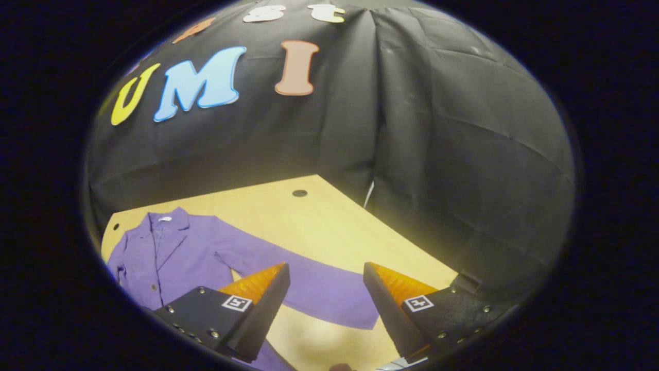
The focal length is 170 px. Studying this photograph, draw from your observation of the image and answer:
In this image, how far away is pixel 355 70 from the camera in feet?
1.69

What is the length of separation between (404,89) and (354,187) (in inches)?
21.14

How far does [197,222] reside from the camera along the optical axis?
0.34 m

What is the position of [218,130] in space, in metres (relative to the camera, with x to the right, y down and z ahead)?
(-0.377, -0.227, 0.429)

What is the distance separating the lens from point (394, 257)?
12.34 inches

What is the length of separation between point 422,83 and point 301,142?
0.55 metres

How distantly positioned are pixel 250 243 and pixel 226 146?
0.39 meters

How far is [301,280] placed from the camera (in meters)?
0.25

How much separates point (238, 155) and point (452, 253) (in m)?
0.86

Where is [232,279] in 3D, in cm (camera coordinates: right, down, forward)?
(-18.3, 19.1, 22.5)

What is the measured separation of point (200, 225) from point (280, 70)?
2.035 ft

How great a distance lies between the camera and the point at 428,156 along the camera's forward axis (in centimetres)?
49.1

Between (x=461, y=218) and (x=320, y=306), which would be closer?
(x=320, y=306)

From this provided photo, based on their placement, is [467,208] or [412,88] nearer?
[467,208]

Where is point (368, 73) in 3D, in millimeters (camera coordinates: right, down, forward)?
(163, -557, 524)

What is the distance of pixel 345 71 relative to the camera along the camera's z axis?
51.6 centimetres

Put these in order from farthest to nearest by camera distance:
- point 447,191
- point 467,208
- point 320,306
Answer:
point 447,191
point 467,208
point 320,306

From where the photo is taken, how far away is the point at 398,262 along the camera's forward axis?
0.987ft

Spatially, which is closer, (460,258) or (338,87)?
(460,258)

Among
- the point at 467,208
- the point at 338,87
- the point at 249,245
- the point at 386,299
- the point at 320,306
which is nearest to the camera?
the point at 386,299

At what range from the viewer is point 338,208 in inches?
19.35

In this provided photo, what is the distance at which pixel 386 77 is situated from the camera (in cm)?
50.7

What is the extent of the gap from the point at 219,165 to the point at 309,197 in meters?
0.36
